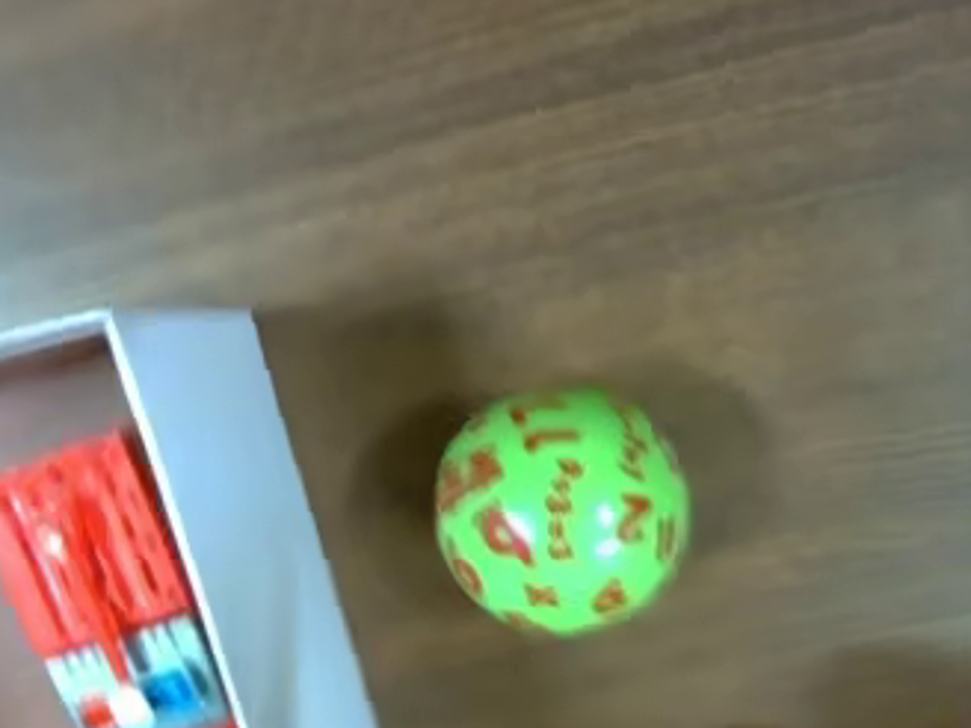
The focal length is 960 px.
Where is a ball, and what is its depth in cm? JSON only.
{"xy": [558, 474], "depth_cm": 22.8}
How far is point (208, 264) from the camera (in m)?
0.284
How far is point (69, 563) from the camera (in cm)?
23.3
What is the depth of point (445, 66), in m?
0.272
